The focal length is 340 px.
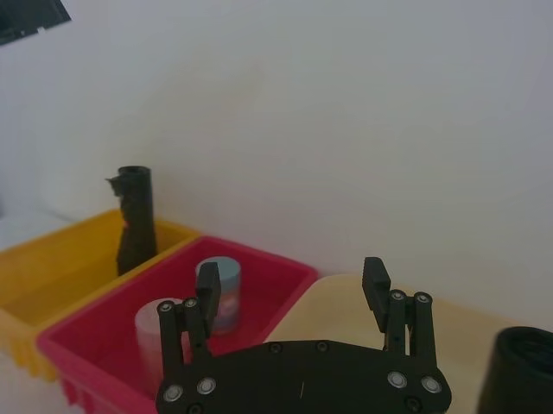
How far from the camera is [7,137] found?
657mm

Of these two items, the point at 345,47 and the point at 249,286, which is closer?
the point at 345,47

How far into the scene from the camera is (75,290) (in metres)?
0.45

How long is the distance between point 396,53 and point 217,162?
0.812 ft

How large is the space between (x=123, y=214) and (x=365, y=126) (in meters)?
0.32

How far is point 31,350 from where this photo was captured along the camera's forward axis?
0.31 metres

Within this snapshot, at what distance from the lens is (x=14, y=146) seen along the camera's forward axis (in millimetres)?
658

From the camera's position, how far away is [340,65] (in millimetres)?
335

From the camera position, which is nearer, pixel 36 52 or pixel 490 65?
pixel 490 65

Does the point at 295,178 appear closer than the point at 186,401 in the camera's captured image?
No

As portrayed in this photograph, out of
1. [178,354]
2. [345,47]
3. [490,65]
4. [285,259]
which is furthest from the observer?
[285,259]

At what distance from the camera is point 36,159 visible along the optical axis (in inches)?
25.12

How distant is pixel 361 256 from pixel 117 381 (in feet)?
0.89

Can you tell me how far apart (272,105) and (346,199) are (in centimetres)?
13.5

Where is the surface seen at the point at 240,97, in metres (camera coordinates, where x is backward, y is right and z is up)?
(-0.399, -0.044, 0.129)

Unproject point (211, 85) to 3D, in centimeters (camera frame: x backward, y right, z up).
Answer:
(-41.2, -8.1, 14.8)

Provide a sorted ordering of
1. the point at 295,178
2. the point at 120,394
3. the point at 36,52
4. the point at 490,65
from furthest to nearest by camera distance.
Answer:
1. the point at 36,52
2. the point at 295,178
3. the point at 490,65
4. the point at 120,394

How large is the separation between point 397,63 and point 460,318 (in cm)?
26.2

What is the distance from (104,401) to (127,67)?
0.41 meters

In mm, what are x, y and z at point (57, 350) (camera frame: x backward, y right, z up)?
(-280, -184, -120)

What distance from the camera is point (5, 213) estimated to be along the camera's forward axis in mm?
760

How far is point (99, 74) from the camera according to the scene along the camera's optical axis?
0.49 metres

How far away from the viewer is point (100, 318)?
1.103 ft
